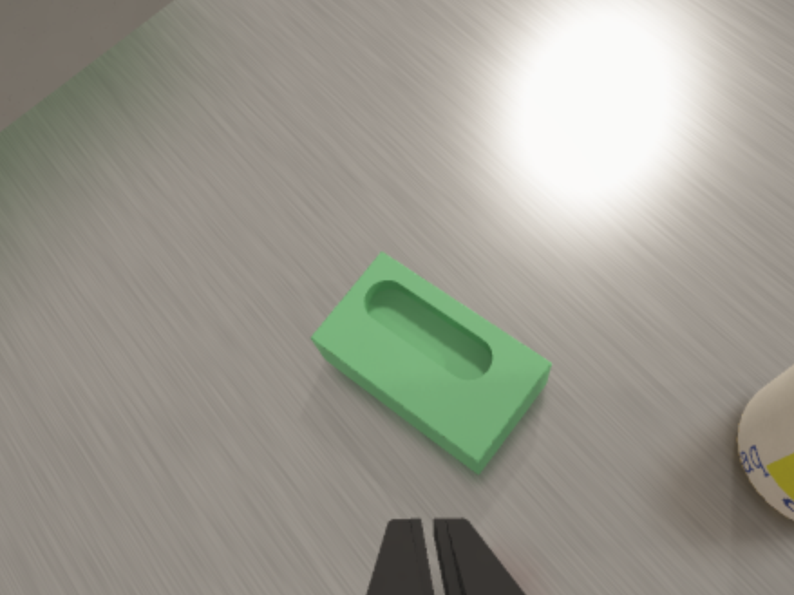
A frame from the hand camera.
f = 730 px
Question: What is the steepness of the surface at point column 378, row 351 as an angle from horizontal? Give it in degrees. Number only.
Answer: 0

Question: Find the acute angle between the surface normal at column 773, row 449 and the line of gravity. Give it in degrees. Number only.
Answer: 90

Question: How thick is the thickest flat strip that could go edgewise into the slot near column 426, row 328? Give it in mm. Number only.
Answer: 16

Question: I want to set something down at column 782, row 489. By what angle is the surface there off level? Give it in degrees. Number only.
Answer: 90

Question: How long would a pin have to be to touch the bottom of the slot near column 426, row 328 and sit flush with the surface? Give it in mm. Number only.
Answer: 9

